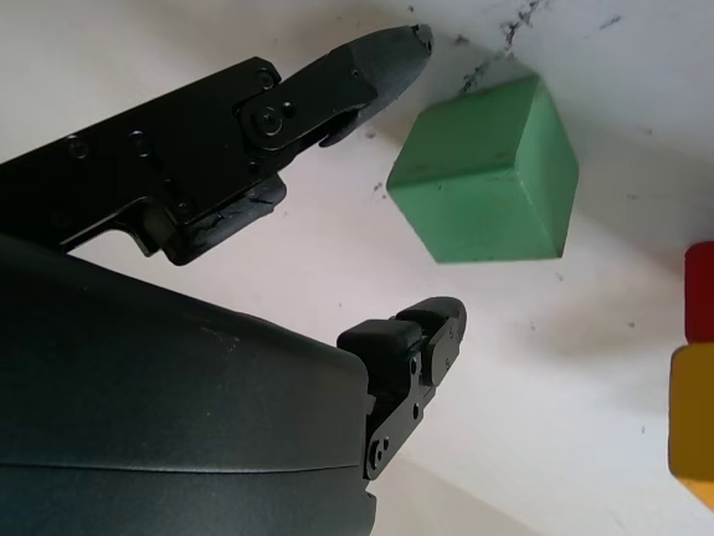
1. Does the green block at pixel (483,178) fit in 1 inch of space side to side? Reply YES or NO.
NO.
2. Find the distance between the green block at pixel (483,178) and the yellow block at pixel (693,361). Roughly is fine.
Approximately 4 inches.
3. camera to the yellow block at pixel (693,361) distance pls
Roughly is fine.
The camera is 6 inches from the yellow block at pixel (693,361).
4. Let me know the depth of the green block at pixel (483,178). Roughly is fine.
The depth is 6 inches.
